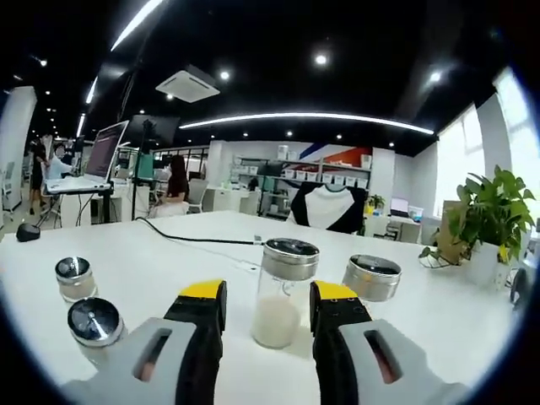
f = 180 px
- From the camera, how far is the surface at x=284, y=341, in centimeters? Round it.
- Depth: 15 cm.
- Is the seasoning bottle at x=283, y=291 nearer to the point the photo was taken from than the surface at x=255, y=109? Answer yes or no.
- Yes.
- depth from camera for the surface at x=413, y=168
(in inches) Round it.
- 147 in, roughly.
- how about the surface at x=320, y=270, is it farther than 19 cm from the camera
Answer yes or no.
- Yes.
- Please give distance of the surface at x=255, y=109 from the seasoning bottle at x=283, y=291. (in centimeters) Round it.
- It's about 451 cm.
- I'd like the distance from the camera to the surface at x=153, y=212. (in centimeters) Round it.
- 174 cm.
